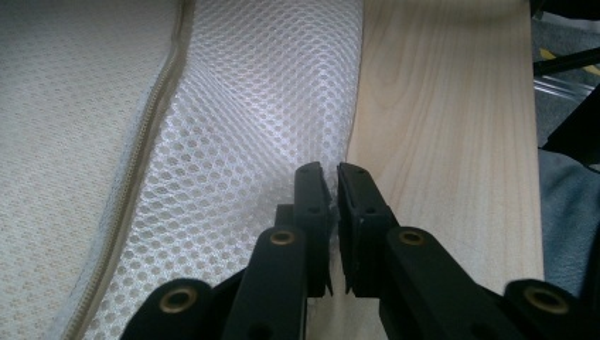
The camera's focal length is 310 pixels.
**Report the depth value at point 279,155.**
10.9 cm or so.

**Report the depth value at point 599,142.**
32.6 cm or so.

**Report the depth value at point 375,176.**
12.4 cm or so.

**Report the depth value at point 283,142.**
11.2 cm or so.

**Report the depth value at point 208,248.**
9.3 cm or so.

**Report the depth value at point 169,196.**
11.5 cm or so.

